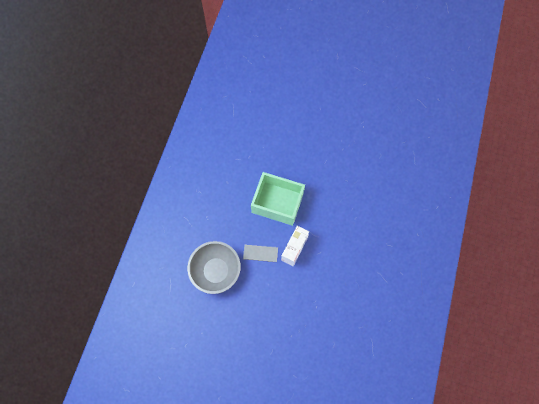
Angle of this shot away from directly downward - 19 degrees
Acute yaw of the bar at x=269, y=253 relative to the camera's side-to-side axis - 5 degrees
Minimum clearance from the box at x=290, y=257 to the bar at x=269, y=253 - 0.008 m
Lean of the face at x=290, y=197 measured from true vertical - 90 degrees
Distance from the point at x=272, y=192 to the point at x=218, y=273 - 0.182 m
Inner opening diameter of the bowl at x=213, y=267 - 0.085 m
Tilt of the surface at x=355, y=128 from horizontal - 0 degrees
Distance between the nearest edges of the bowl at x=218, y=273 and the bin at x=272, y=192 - 0.081 m
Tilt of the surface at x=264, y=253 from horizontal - 0 degrees
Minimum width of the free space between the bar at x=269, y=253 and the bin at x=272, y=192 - 0.049 m
